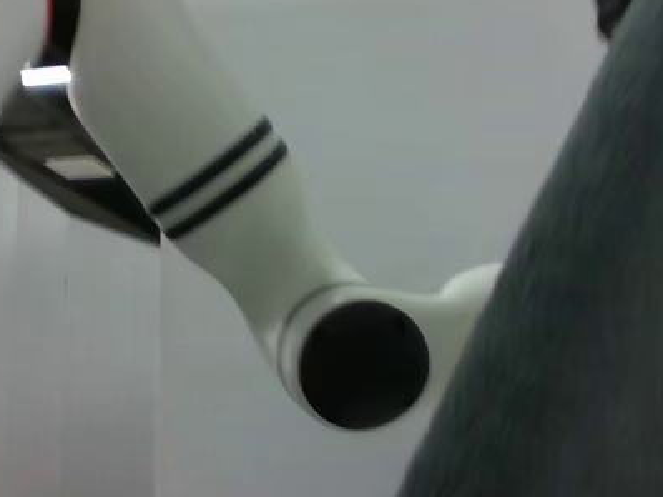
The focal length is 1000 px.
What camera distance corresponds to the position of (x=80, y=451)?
2.986 m

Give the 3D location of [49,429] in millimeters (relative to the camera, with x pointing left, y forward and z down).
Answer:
(841, 2960, 540)

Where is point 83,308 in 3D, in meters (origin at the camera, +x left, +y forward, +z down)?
(0.758, 3.047, 0.183)

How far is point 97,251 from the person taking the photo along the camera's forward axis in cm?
306.0

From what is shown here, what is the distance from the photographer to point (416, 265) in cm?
74.9

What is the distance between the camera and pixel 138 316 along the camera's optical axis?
3.024 metres

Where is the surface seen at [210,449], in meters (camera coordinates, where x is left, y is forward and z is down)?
(0.093, 0.764, 0.154)

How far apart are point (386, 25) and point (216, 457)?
1.163 feet

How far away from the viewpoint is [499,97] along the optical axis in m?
0.751

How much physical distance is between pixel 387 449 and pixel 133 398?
93.06 inches

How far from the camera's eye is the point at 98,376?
3.016 meters

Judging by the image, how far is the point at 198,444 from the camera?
30.19 inches

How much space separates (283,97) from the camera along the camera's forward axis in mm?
787

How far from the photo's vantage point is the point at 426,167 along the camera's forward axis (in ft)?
2.483

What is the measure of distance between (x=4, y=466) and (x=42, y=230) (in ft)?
2.461

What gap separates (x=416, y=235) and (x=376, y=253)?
3.3 cm

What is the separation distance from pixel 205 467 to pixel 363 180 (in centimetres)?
25.0

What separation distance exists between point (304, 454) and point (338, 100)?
27.1 centimetres
